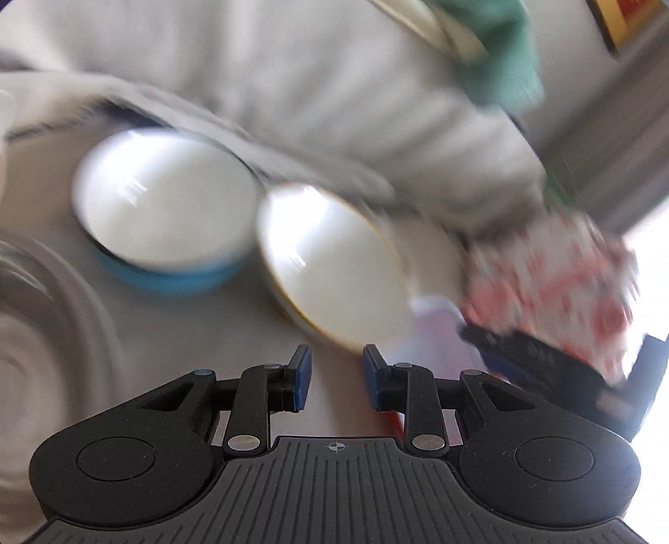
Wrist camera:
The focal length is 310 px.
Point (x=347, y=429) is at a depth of 24.3 cm.
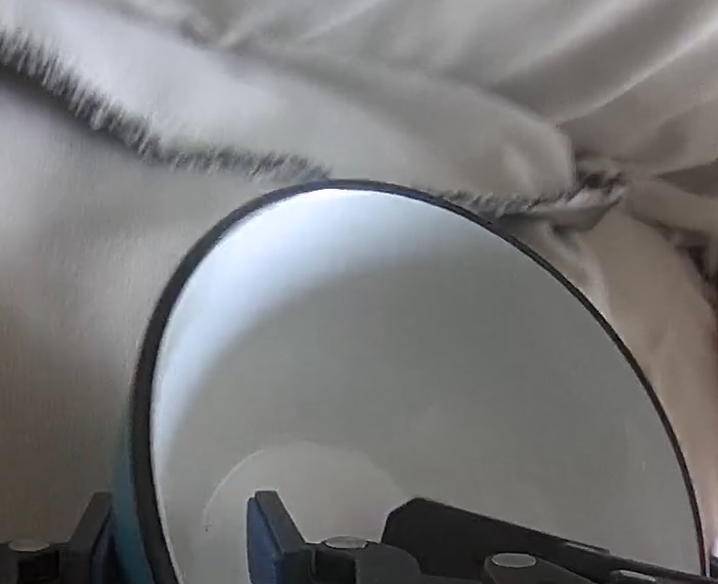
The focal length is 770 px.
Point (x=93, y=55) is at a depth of 24.0 cm.
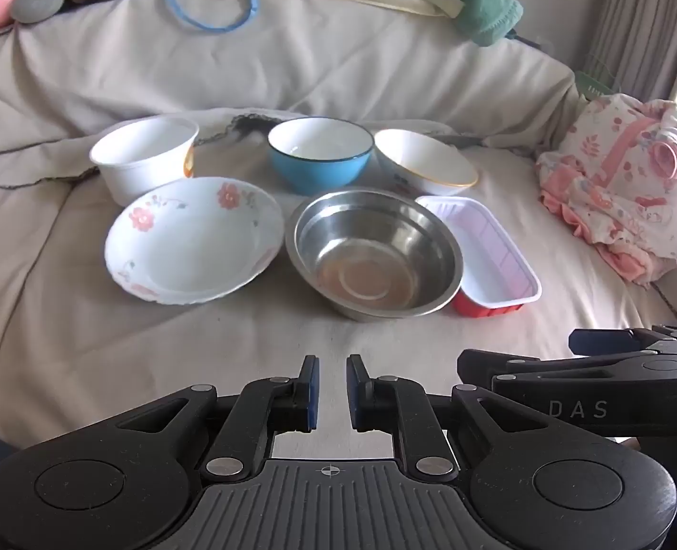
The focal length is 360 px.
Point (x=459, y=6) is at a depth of 50.8 cm.
